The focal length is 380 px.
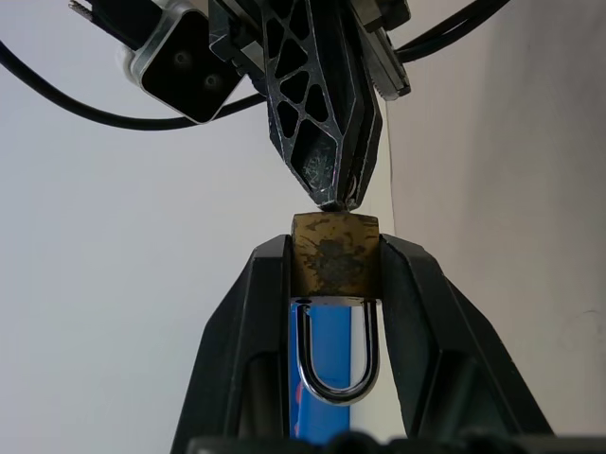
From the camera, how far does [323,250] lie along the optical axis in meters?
0.091

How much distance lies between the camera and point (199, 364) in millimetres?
62

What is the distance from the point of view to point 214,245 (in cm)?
68.0

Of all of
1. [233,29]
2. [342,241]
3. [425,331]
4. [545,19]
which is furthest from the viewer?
[545,19]

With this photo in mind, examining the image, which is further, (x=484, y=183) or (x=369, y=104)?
(x=484, y=183)

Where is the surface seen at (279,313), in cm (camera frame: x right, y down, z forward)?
(-0.4, 1.5, 6.6)

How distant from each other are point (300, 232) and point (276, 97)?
0.038 metres

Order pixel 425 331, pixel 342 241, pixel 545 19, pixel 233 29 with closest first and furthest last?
pixel 425 331 → pixel 342 241 → pixel 233 29 → pixel 545 19

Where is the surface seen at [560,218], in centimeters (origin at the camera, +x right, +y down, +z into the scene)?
(11.4, -0.4, 16.4)

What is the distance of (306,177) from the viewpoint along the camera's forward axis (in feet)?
0.330

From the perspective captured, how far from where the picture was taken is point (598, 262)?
14.2 centimetres

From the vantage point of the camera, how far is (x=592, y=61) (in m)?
0.160

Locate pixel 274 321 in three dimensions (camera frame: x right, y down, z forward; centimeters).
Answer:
(-0.5, 1.6, 6.4)

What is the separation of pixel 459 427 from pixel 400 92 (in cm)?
10.0

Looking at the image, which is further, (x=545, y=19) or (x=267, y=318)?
(x=545, y=19)

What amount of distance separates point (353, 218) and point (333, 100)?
0.030 m

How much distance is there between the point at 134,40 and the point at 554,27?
0.650ft

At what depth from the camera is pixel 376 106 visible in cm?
9.9

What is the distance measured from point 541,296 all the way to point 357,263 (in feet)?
0.403

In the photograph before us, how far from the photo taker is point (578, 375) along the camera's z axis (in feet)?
0.461

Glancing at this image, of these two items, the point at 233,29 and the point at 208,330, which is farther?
the point at 233,29

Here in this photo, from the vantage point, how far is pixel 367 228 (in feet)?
0.307
